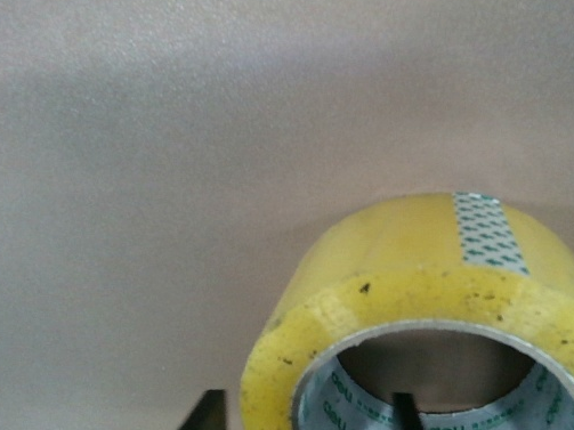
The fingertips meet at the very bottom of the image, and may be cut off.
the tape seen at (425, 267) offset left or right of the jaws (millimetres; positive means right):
+30
